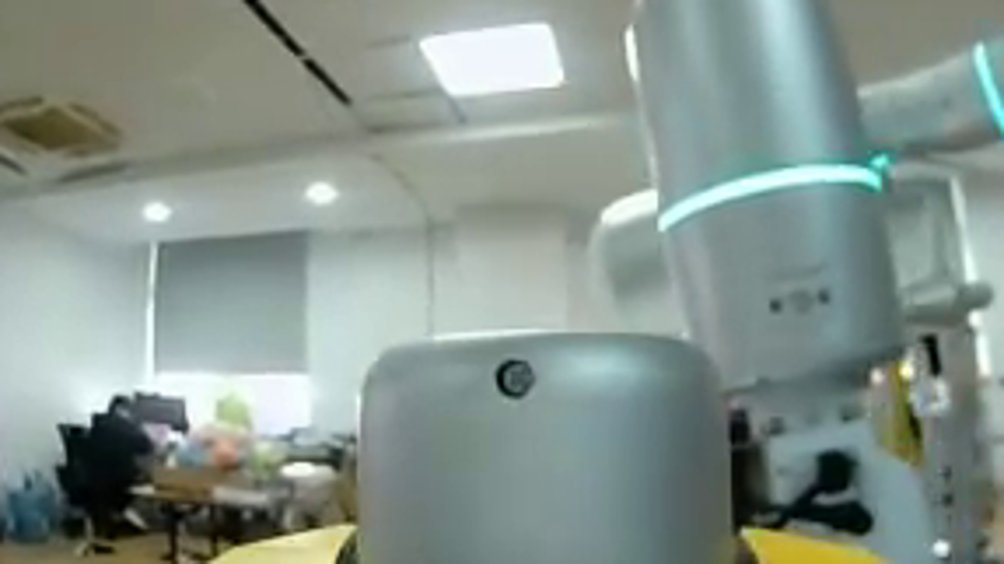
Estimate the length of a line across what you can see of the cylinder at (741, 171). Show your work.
True size: about 9.0 cm
Opposite edges: (659, 186), (870, 150)
Apparent size = sqrt((870 - 659)^2 + (186 - 150)^2) = 214 px
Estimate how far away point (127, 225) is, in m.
5.014
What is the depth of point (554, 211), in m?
5.316
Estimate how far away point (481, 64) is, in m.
3.563
